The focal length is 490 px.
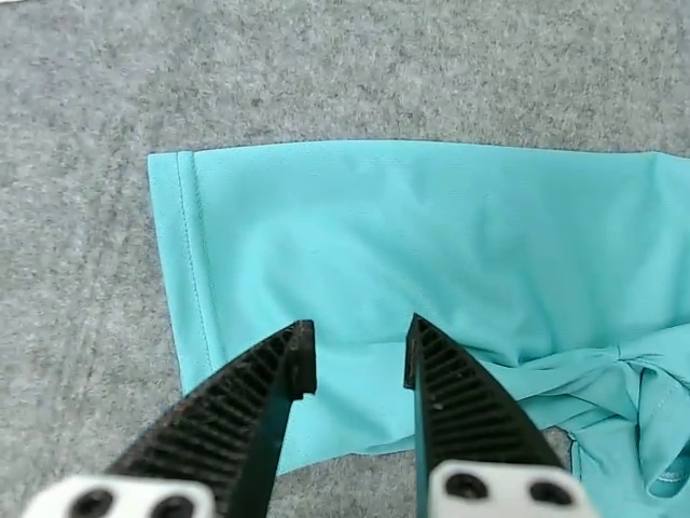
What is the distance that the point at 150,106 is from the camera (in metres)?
0.25

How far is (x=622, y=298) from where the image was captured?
0.25 m

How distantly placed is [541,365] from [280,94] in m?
0.19

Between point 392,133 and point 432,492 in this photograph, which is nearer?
point 432,492

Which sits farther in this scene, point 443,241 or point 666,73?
point 666,73

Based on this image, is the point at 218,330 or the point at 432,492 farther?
the point at 218,330

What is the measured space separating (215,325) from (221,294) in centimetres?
1.5

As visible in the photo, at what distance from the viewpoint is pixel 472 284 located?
244 millimetres

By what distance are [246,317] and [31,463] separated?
12.1cm

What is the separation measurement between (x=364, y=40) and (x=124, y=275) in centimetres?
17.7

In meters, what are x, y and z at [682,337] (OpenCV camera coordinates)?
(0.169, 0.039, 0.237)

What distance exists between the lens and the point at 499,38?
0.921 ft

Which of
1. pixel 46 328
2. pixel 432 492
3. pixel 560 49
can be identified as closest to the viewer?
pixel 432 492

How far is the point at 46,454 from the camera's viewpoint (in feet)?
0.76

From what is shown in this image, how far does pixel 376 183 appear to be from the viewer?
245 millimetres

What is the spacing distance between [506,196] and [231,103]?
150 millimetres

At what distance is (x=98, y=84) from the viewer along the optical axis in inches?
9.63

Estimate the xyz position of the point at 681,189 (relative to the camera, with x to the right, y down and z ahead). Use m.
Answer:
(0.176, -0.034, 0.248)

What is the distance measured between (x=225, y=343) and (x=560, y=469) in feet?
0.59

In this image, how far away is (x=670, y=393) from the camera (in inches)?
9.18

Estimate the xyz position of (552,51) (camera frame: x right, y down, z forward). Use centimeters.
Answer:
(12.7, -11.8, 28.5)

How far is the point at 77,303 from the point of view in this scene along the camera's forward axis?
0.779 feet

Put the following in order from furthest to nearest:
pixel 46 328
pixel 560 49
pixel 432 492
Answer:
pixel 560 49 > pixel 46 328 > pixel 432 492
